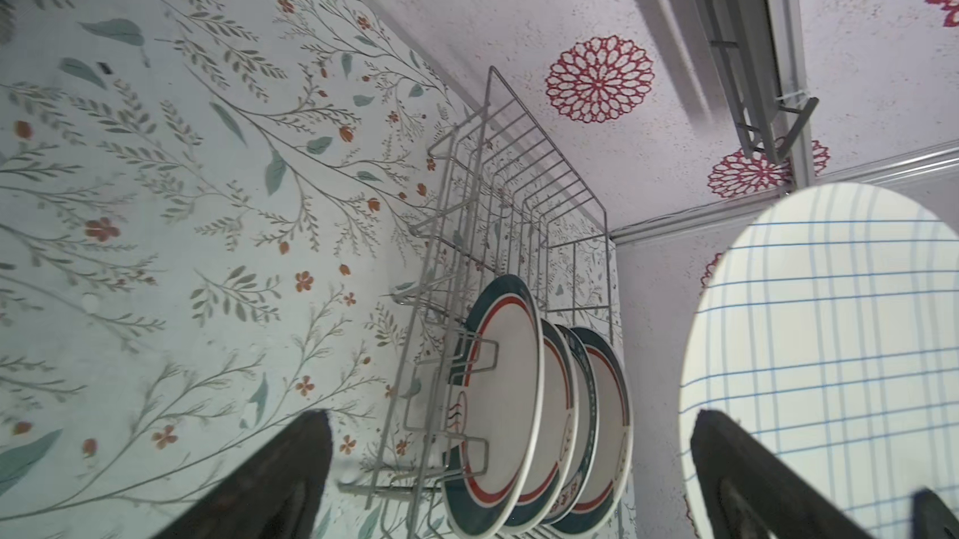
Left/right offset of the large grid-lined plate at pixel (852, 350) with respect to the end effector, in millimetres? Roughly is fine.
right by 209 mm
Up or down relative to the camera picture to get the arm pointing at the teal-rimmed plate at pixel (482, 513)?
down
Horizontally speaking, is the teal-rimmed plate at pixel (482, 513) right of the tool tip? Return a boolean.
false
Compute the distance along the gripper's forward axis from the finger tips to the teal-rimmed plate at pixel (482, 513). Measure in millimetres. Roughly is fine.
106 mm
Can you tell how far the large grid-lined plate at pixel (852, 350) is from the camera, in millimetres? Roughly is fine.
230 mm
